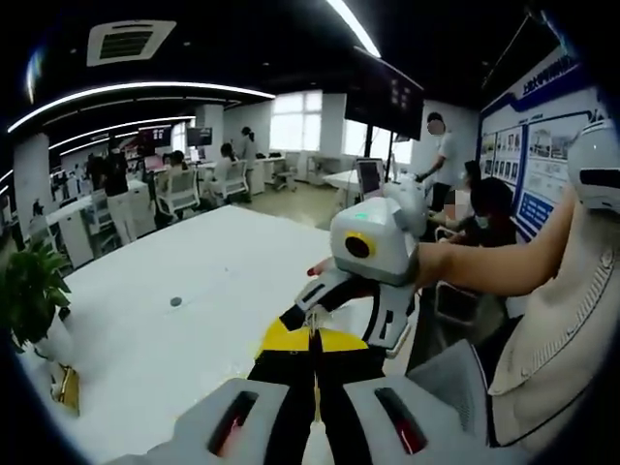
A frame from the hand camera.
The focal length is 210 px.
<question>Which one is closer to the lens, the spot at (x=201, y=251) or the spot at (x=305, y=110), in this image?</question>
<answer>the spot at (x=201, y=251)</answer>
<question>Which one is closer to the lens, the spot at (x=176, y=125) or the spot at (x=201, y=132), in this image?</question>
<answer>the spot at (x=201, y=132)</answer>
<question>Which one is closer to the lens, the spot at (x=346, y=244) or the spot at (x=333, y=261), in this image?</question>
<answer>the spot at (x=346, y=244)</answer>
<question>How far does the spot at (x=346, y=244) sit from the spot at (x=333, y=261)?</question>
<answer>around 54 mm</answer>
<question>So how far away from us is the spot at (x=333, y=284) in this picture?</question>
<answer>around 194 mm</answer>
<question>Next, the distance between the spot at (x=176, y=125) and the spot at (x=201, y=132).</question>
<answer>around 3262 mm</answer>
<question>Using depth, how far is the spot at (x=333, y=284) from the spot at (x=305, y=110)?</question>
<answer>around 5695 mm</answer>
